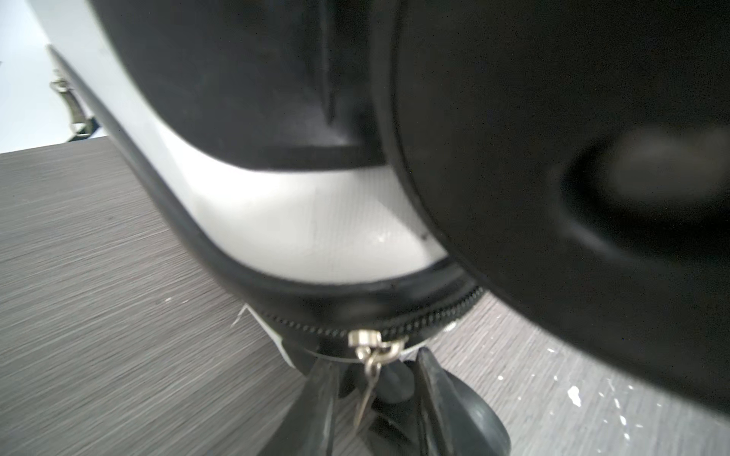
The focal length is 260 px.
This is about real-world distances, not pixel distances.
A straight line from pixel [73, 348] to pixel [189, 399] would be 0.09 metres long.
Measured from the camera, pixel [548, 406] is 0.17 metres away.
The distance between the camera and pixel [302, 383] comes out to 0.16 metres.
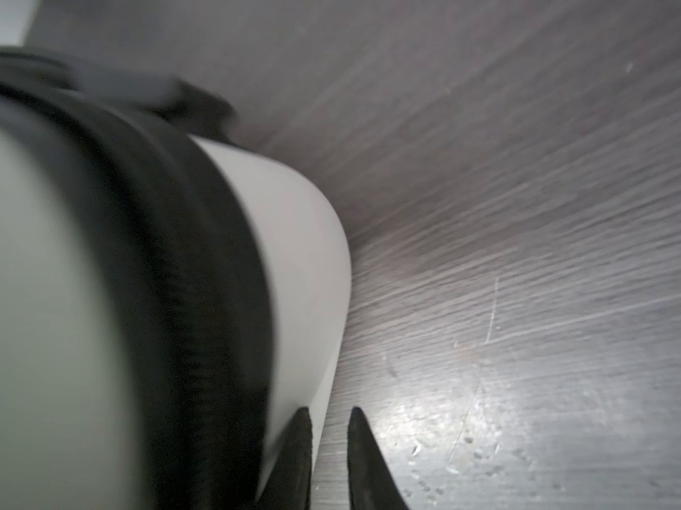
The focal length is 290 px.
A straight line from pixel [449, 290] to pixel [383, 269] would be 0.03 metres long.
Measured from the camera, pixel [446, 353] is 0.14 metres away.
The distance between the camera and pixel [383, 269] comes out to 0.14 metres.
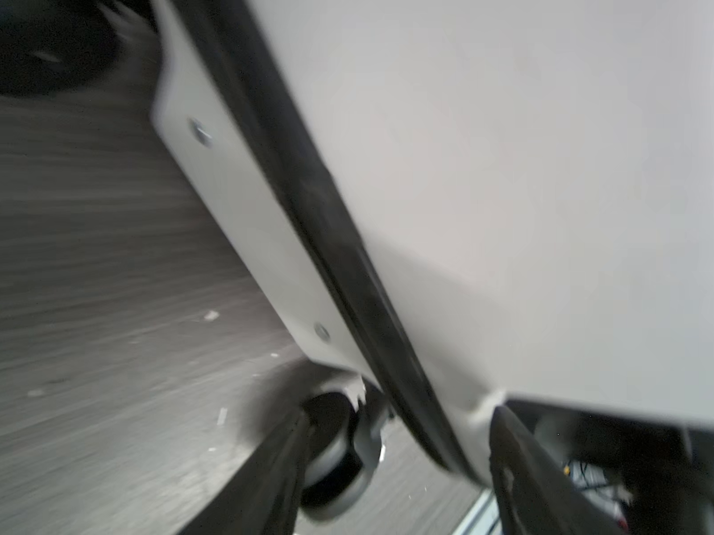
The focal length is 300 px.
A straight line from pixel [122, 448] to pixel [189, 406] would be 0.03 metres long.
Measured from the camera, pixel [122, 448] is 0.17 metres away.
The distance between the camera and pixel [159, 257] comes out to 0.18 metres.
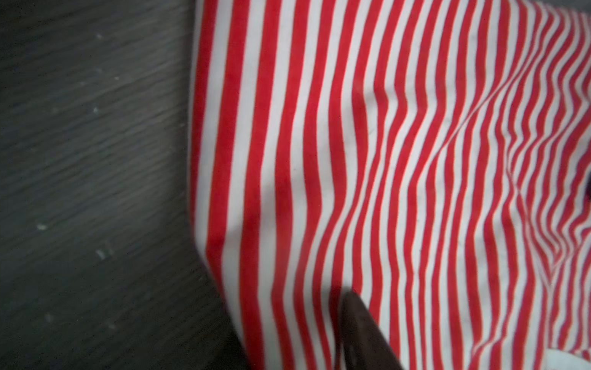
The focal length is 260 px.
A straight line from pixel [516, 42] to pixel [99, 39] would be 0.17 metres long.
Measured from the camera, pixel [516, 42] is 0.11 metres away.
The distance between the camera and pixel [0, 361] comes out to 0.08 metres.
